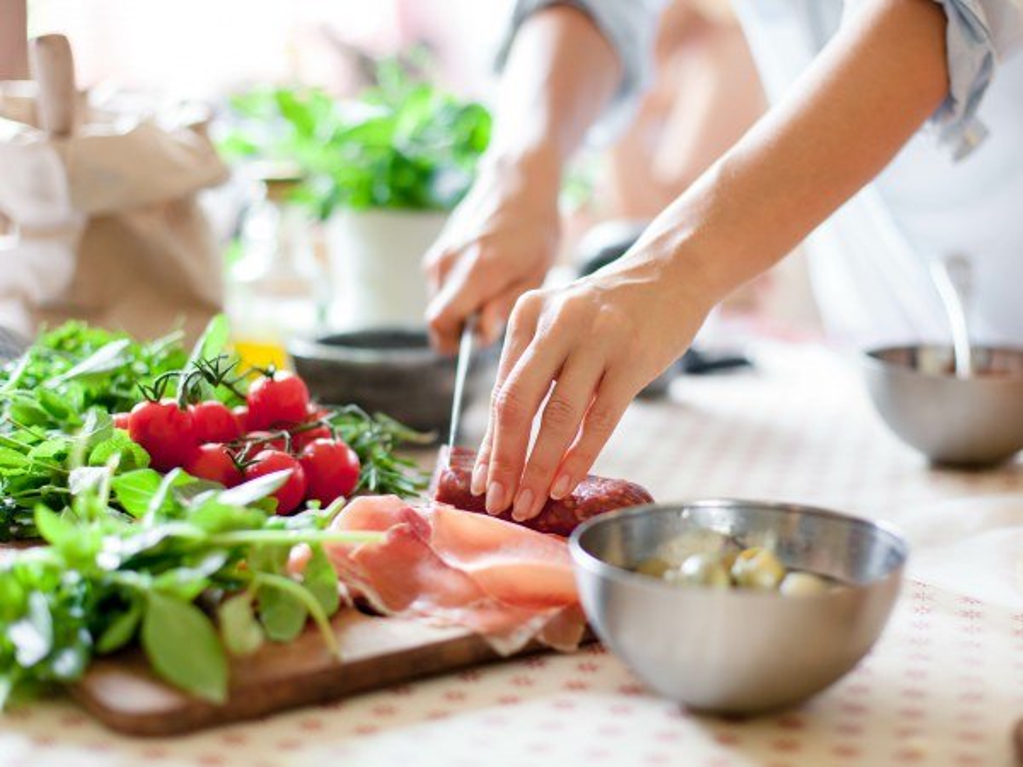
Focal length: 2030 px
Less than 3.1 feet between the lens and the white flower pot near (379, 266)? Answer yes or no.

No.

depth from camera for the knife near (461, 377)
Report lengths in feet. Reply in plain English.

Its depth is about 3.9 feet.

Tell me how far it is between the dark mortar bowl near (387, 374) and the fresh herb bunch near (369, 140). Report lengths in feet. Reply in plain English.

Around 1.3 feet.

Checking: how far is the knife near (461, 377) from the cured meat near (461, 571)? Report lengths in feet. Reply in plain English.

They're about 0.8 feet apart.

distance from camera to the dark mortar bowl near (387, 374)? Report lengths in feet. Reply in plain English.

Looks like 4.2 feet.

